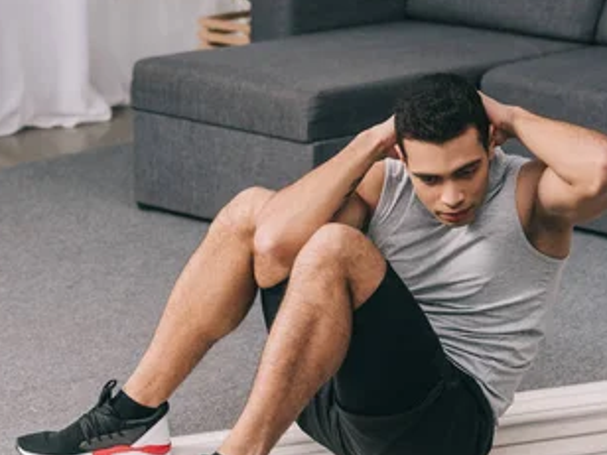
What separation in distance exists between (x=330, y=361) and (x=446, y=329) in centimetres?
32

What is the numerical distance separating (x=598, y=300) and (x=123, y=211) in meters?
1.41

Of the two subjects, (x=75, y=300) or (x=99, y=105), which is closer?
(x=75, y=300)

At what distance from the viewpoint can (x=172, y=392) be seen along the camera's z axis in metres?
3.35

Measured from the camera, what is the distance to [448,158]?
2847mm

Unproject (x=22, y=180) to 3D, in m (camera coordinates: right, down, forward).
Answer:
(-0.81, -0.14, 5.24)

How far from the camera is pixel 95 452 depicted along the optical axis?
3.23 meters

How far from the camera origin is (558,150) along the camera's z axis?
9.81 feet

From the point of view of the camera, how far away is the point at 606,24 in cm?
511

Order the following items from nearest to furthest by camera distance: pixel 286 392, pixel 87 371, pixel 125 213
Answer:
pixel 286 392 → pixel 87 371 → pixel 125 213

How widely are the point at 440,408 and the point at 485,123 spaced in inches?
18.4

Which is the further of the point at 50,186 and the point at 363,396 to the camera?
the point at 50,186

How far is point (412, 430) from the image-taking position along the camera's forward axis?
292 cm

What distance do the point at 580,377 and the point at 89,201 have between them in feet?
5.91

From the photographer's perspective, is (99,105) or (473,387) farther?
(99,105)

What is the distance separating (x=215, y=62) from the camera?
15.8 ft

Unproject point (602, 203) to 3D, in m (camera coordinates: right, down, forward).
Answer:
(0.49, -0.04, 2.96)

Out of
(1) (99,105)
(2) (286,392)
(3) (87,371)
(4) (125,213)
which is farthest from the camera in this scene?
(1) (99,105)

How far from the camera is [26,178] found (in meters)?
5.26

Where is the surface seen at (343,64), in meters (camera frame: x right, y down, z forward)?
(0.11, -0.44, 4.81)

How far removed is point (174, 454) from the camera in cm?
328

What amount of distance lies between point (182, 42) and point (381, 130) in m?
3.59

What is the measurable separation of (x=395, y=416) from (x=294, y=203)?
1.32ft
